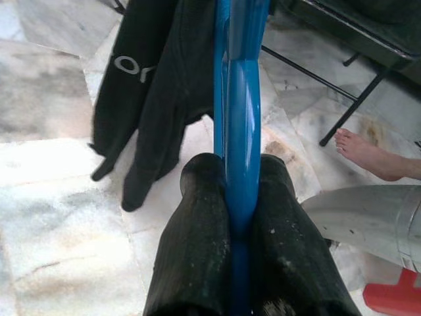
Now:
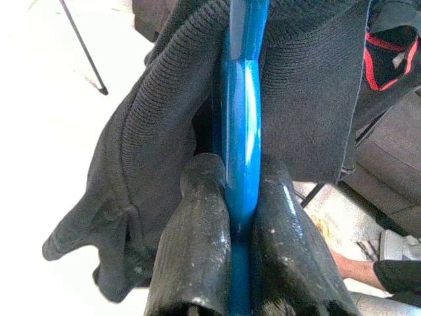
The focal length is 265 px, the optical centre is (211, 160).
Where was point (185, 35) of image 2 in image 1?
moved
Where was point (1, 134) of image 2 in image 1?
[35, 75]
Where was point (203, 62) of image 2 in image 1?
moved
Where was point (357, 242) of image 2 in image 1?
[416, 142]
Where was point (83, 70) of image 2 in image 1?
out of view
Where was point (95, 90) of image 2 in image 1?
[111, 11]
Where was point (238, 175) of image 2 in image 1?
moved
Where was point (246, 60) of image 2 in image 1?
moved
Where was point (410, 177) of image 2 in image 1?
out of view
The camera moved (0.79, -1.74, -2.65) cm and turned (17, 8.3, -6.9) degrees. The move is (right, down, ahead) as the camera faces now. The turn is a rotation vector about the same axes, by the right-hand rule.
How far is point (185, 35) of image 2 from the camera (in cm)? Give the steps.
Match in image 1: it moved, so can't triangulate
Depth ~ 7.9 cm
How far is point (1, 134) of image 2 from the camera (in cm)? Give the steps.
Match in image 1: (35, 75)
Lens distortion: small
Corrected for the turn = (35, 75) rotated by (-17, -8.3, 6.9) degrees = (-5, 128)
Shift in x = -5 - 1 = -6 px, too small to triangulate
Depth ~ 78.0 cm
